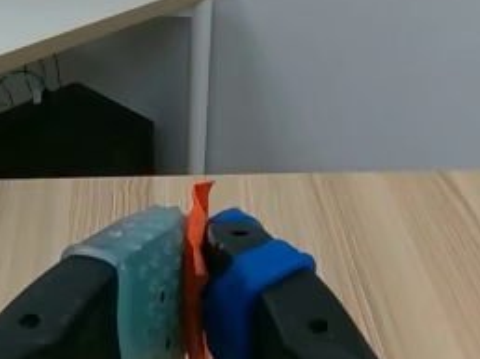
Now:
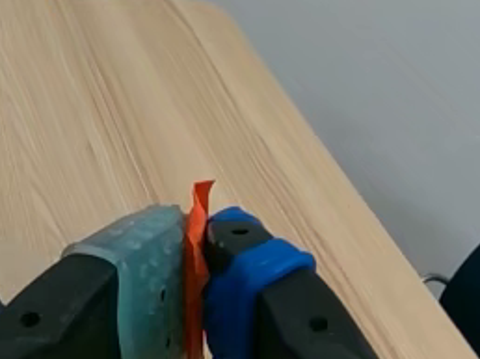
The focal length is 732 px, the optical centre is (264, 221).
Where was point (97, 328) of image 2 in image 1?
on the gripper
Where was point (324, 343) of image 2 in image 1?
on the gripper
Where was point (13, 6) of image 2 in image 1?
[271, 207]
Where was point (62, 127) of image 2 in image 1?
out of view
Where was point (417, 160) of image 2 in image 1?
out of view
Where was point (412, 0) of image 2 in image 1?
out of view
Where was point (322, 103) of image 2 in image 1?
out of view
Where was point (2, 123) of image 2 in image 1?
out of view
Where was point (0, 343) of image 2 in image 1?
on the gripper
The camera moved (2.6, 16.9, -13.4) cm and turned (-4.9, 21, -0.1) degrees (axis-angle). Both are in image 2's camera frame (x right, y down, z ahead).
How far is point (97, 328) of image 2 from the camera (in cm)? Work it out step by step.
In image 1: it moves with the camera, so can't triangulate
Depth by eye ≈ 9.5 cm
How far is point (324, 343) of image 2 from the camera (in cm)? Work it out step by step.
In image 1: it moves with the camera, so can't triangulate
Depth by eye ≈ 8.5 cm
